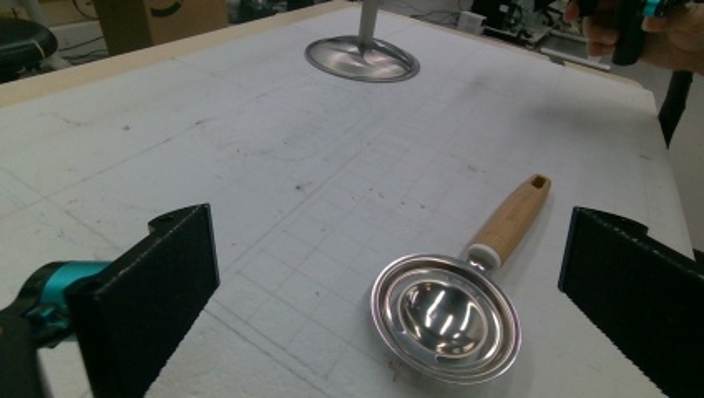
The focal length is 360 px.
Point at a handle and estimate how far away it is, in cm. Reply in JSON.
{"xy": [500, 236], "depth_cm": 21.5}
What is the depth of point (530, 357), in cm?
17.9
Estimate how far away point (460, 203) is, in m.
0.265
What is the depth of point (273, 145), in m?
0.292
